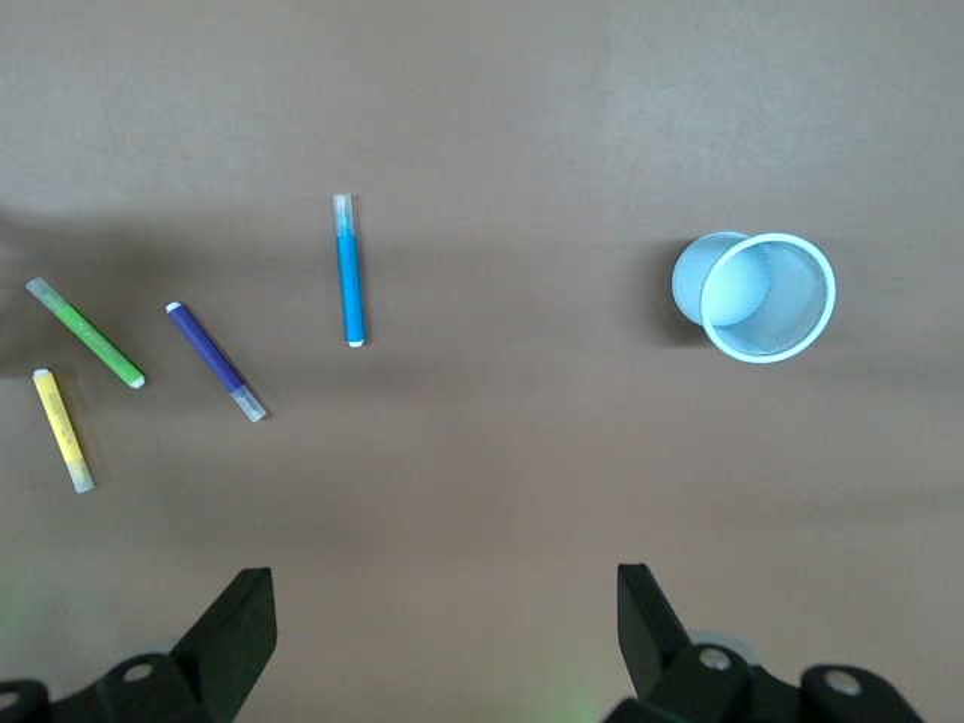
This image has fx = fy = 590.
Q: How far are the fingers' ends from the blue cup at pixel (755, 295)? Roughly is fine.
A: Around 0.41 m to the blue cup at pixel (755, 295).
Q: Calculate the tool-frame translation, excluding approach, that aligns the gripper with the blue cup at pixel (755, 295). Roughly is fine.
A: The sideways and vertical offset from the gripper's axis to the blue cup at pixel (755, 295) is 0.24 m right and 0.08 m up.
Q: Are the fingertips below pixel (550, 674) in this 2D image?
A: No.
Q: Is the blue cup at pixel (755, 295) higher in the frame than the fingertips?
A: Yes.
